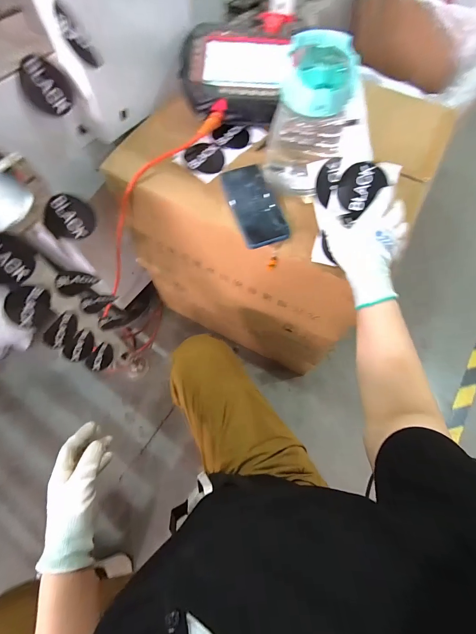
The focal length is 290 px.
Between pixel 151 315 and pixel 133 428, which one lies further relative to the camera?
pixel 151 315

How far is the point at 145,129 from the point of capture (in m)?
0.591

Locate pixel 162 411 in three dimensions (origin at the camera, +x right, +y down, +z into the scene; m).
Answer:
(-0.245, 0.305, 0.949)

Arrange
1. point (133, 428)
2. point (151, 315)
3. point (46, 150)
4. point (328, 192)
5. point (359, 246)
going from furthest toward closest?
point (151, 315) > point (133, 428) > point (46, 150) > point (328, 192) > point (359, 246)

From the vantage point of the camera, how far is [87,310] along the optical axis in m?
0.613

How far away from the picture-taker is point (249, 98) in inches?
20.91

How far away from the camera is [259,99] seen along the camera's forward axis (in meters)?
0.531

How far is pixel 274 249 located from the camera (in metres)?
0.488

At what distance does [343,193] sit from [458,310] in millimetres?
968

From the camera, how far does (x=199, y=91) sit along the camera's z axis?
0.541 m

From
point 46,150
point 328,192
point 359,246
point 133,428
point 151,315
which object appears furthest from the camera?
point 151,315

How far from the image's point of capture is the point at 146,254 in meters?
0.719

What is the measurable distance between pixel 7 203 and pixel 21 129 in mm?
207

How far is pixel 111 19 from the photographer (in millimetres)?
463

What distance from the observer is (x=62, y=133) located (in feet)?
1.762

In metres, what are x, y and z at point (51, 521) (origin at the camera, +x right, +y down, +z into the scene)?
(-0.214, 0.235, 0.337)

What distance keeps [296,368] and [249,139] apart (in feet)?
2.132

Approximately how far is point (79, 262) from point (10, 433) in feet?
2.110

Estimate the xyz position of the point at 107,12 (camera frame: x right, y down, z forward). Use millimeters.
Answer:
(-201, -469, 453)

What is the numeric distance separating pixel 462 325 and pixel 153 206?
116.2 cm

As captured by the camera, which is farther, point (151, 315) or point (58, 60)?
point (151, 315)

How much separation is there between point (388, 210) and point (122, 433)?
915 mm

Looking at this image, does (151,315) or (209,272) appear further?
(151,315)
